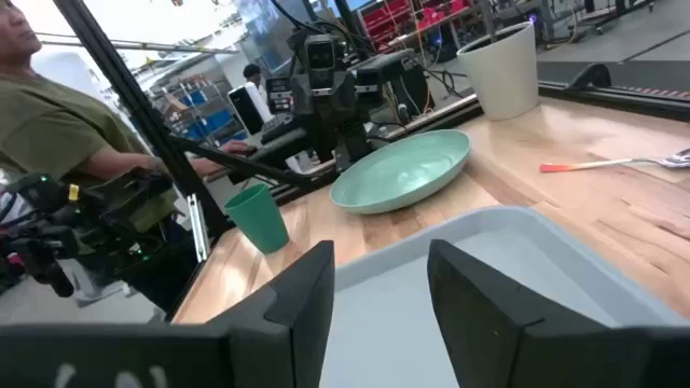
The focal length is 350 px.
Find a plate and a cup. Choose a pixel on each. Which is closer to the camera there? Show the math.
Plate: pixel (403, 171), depth ~ 63.3 cm
Cup: pixel (252, 210), depth ~ 54.2 cm
Comparison: 54.2 < 63.3
Closer to the camera: cup
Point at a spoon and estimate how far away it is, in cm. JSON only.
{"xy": [672, 162], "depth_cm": 34.8}
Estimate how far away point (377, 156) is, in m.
0.692
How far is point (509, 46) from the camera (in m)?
0.578
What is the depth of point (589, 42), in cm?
423.0
